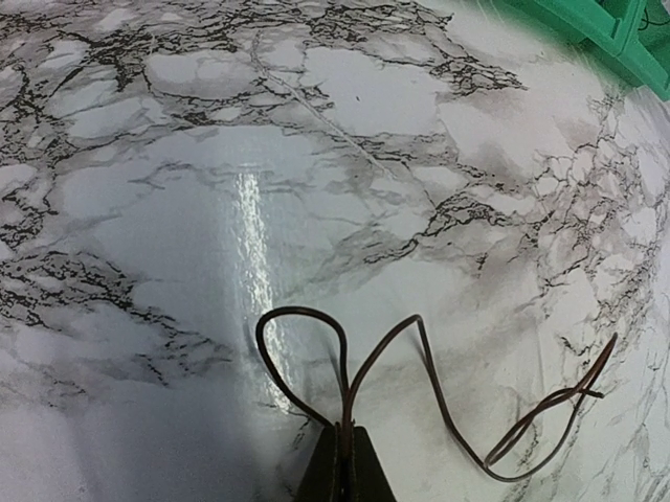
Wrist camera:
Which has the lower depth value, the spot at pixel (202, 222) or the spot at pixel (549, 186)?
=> The spot at pixel (202, 222)
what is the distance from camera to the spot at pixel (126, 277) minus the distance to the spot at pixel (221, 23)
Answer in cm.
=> -2.4 cm
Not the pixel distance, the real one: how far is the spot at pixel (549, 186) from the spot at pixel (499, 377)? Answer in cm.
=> 9.5 cm
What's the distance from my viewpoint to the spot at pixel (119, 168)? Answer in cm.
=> 9.0 cm
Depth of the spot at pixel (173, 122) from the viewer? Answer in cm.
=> 9.8 cm
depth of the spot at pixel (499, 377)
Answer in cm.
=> 12.0 cm
